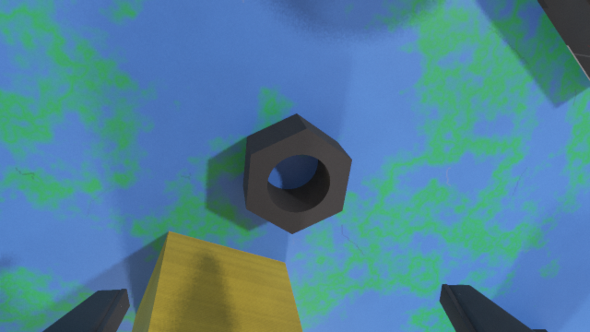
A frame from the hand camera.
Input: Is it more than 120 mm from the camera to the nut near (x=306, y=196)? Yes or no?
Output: yes
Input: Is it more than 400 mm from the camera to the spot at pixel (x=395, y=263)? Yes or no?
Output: no
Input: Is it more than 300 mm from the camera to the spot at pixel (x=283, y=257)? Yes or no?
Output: no
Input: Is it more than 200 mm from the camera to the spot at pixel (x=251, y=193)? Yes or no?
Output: no
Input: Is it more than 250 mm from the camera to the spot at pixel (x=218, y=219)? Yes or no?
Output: no
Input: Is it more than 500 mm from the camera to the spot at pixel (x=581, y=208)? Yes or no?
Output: no
